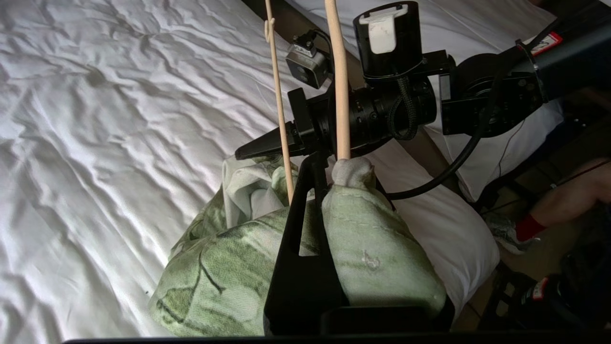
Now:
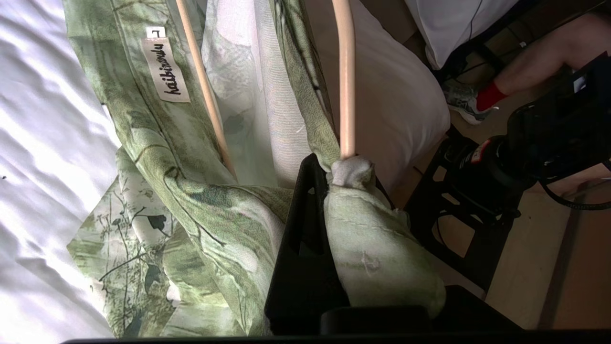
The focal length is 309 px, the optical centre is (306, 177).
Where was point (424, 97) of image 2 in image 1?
[475, 235]
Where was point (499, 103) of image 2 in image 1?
[539, 235]
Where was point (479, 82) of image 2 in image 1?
[514, 213]
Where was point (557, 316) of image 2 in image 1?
out of view
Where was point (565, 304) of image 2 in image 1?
out of view
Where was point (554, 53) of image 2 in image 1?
[585, 191]
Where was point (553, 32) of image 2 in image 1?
[579, 173]
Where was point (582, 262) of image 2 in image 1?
out of view
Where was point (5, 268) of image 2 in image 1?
out of view
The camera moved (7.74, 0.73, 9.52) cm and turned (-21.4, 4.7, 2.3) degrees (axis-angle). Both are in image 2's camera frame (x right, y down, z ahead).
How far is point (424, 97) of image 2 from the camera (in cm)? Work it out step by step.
Match in image 1: (475, 235)
Lens distortion: small
Without the rotation = (475, 235) rotated by (21.4, -4.7, -2.3) degrees = (444, 112)
Shift in x = 444 - 424 = 20 px
Pixels from centre = 444 - 306 = 138 px
Depth = (focal length * move right - pixels from centre * move ahead) / shift = (309 * 7.74 - 138 * 9.52) / 20 = (2391.66 - 1313.76) / 20 = 1077.9 / 20 = 53.9 cm
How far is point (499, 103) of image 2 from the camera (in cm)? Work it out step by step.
Match in image 1: (539, 235)
Lens distortion: small
Without the rotation = (539, 235) rotated by (21.4, -4.7, -2.3) degrees = (502, 110)
Shift in y = 110 - 103 = 7 px, too small to triangulate
Estimated depth ≈ 129.0 cm
